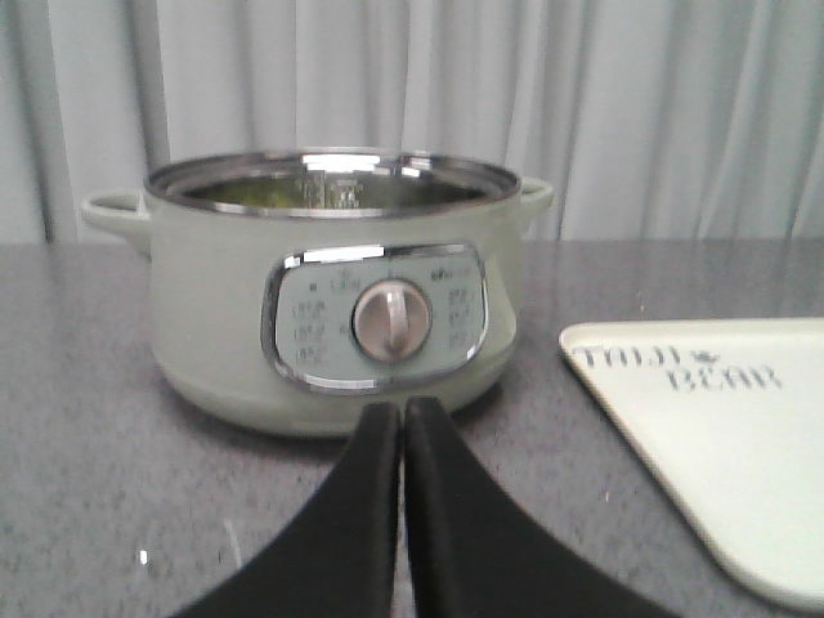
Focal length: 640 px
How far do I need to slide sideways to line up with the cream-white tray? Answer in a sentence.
The left-right offset of the cream-white tray with respect to the end effector is 20.9 cm to the right.
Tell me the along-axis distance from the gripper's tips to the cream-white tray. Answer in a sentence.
Projected onto the approach axis, the distance from the fingertips to the cream-white tray comes to 25.2 cm.
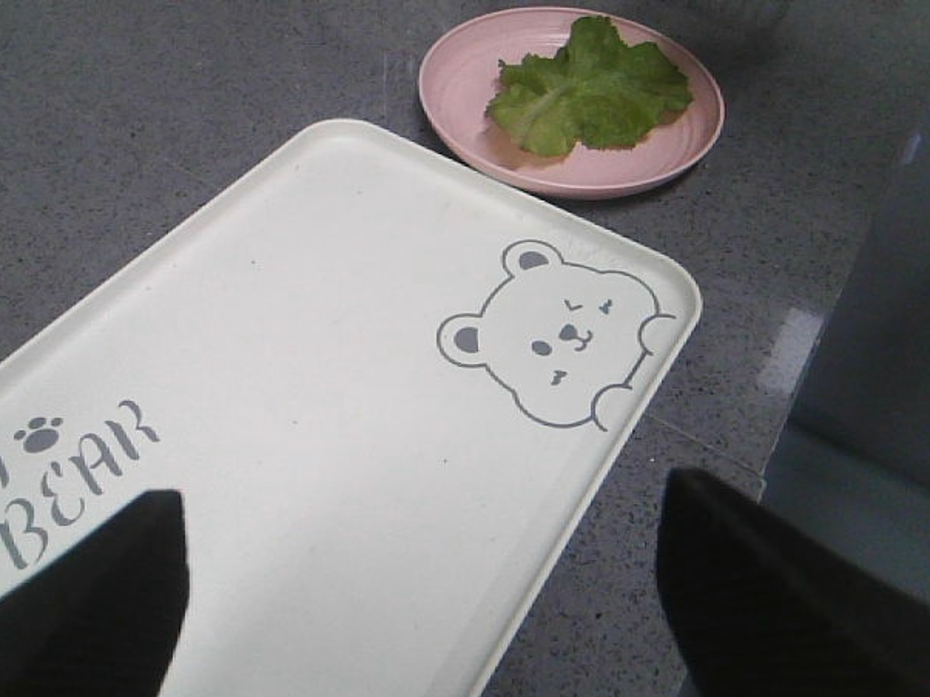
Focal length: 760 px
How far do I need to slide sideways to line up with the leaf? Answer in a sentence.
The left-right offset of the leaf with respect to the end effector is 12.7 cm to the right.
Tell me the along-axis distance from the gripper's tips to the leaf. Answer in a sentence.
Projected onto the approach axis, the distance from the fingertips to the leaf comes to 42.5 cm.
